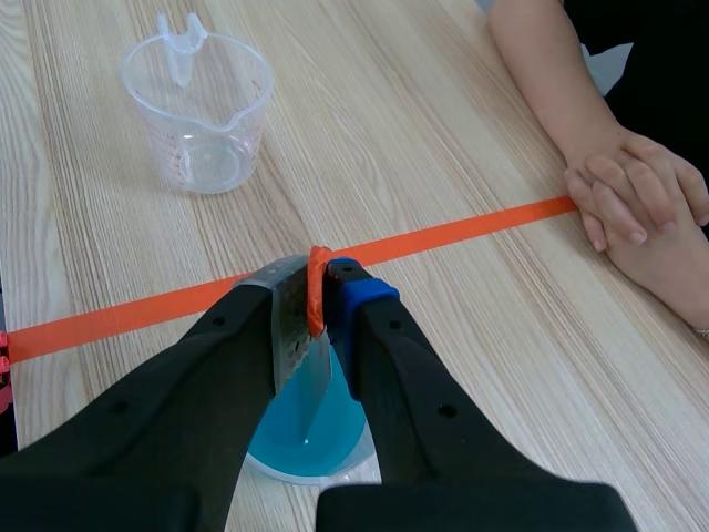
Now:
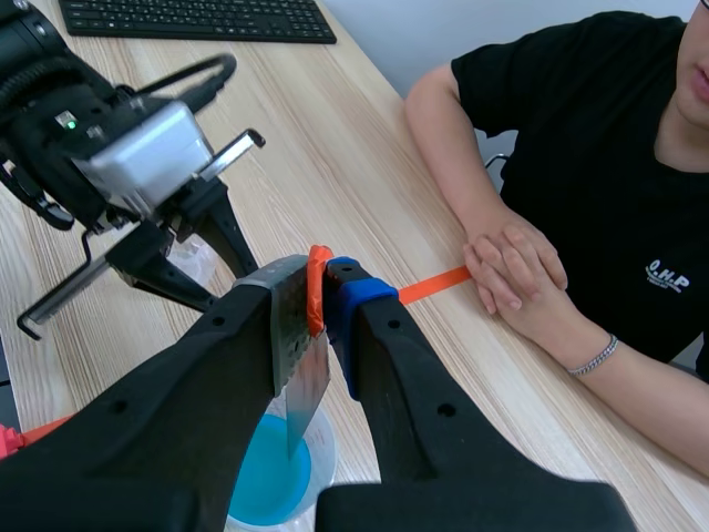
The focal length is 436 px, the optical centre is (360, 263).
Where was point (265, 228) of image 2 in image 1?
[319, 132]
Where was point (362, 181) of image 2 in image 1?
[437, 92]
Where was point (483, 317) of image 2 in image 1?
[585, 258]
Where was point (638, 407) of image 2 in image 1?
out of view
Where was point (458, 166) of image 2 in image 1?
[557, 78]
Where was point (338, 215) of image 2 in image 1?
[407, 126]
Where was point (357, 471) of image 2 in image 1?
hidden
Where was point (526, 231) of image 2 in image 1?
[654, 146]
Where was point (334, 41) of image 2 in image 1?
out of view
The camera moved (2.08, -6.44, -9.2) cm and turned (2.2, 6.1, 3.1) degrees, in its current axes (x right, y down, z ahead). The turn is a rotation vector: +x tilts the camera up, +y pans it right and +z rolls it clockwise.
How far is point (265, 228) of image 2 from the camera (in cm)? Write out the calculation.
In image 1: (319, 132)
Lens distortion: small
Without the rotation = (319, 132) rotated by (-2.2, -6.1, -3.1) degrees = (266, 152)
Shift in y = 152 - 228 = -76 px
Pixels from centre = 152 - 263 = -111 px
Depth = (focal length * move down - pixels from centre * move ahead) / shift = (436 * (-6.44) - (-111) * (-9.2)) / (-76) = (-2807.84 - 1021.2) / (-76) = -3829.04 / (-76) = 50.4 cm
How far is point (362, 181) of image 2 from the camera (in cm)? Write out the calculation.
In image 1: (437, 92)
Lens distortion: small
Without the rotation = (437, 92) rotated by (-2.2, -6.1, -3.1) degrees = (380, 110)
Shift in y = 110 - 181 = -71 px
Pixels from centre = 110 - 263 = -153 px
Depth = (focal length * move down - pixels from centre * move ahead) / shift = (436 * (-6.44) - (-153) * (-9.2)) / (-71) = (-2807.84 - 1407.6) / (-71) = -4215.44 / (-71) = 59.4 cm
